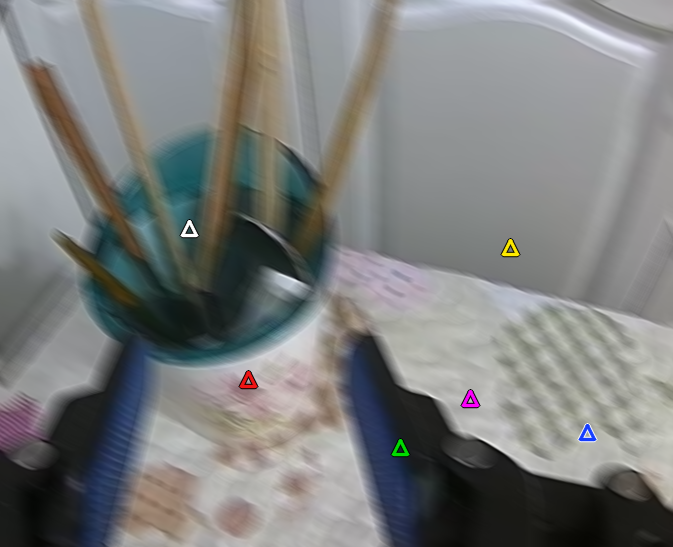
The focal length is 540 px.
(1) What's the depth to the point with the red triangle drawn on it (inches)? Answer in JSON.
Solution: {"estimate_in": 9.3}
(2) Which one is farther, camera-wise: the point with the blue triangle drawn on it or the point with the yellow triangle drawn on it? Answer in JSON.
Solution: {"estimate": "point with the yellow triangle drawn on it"}
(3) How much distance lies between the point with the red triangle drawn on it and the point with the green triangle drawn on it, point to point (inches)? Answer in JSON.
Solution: {"estimate_in": 6.5}
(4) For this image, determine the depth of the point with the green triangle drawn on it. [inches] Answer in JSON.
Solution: {"estimate_in": 3.2}
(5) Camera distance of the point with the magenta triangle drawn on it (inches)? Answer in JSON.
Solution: {"estimate_in": 12.7}
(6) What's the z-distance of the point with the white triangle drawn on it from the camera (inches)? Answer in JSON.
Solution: {"estimate_in": 11.7}
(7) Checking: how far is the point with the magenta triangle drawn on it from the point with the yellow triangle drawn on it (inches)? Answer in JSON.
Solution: {"estimate_in": 14.5}
